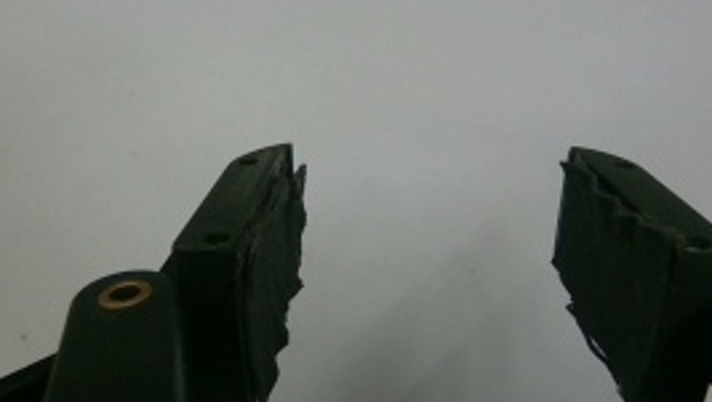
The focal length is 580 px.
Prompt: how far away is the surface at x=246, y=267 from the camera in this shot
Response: 7.6 centimeters

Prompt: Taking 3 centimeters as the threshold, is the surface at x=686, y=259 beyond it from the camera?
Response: yes

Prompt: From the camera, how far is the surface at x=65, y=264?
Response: 16.8 centimeters

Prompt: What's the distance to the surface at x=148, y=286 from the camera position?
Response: 7.3 centimeters

